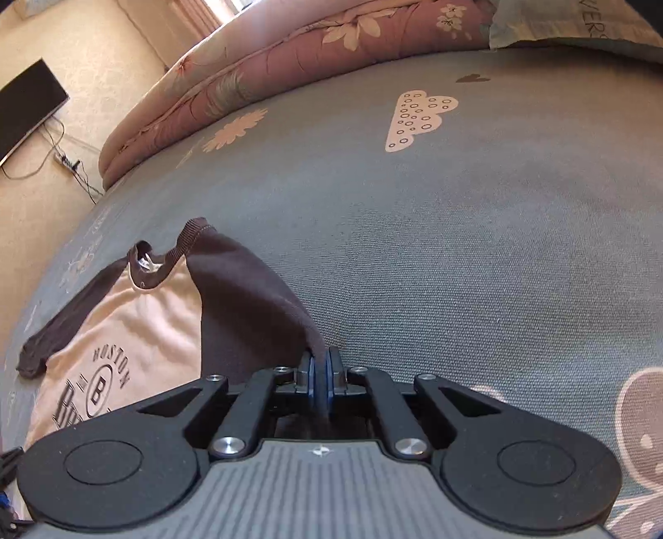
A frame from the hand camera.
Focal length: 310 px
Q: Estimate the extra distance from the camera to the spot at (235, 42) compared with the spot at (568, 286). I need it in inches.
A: 15.0
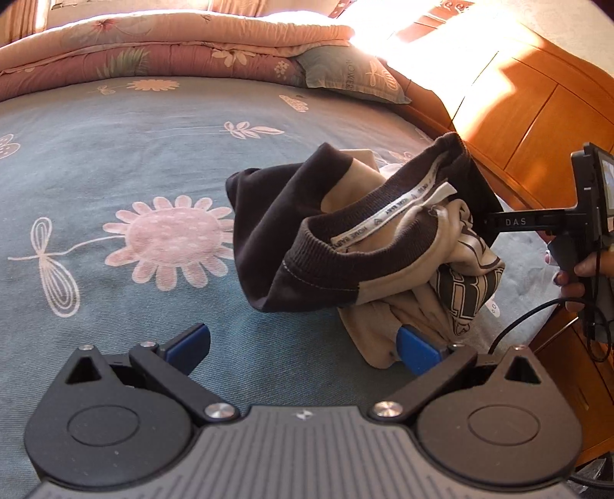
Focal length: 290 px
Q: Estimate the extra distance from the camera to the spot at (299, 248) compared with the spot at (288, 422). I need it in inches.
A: 3.6
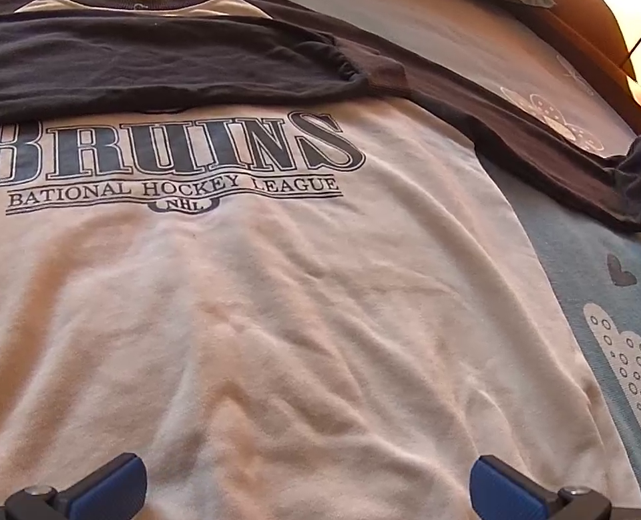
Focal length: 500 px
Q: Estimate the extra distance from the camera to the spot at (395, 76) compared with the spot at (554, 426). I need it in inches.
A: 5.8
